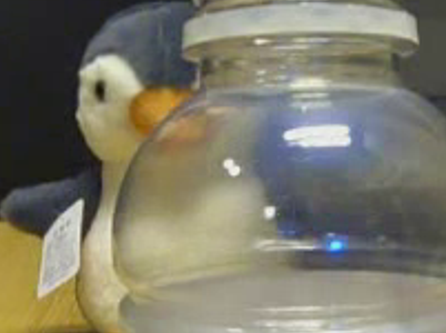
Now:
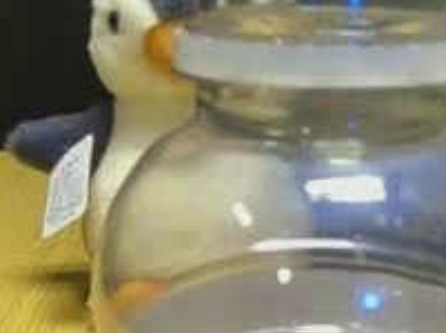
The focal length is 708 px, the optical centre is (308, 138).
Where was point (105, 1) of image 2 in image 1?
[91, 71]
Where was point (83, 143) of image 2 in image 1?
[74, 207]
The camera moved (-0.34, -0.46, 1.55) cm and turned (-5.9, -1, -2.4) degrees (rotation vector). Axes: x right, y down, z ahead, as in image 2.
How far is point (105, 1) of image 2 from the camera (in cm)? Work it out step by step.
Match in image 1: (91, 71)
Lens distortion: too large to triangulate
Estimated depth ≈ 31.3 cm
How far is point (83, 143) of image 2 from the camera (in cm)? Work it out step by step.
Match in image 1: (74, 207)
Lens distortion: too large to triangulate
Estimated depth ≈ 33.9 cm
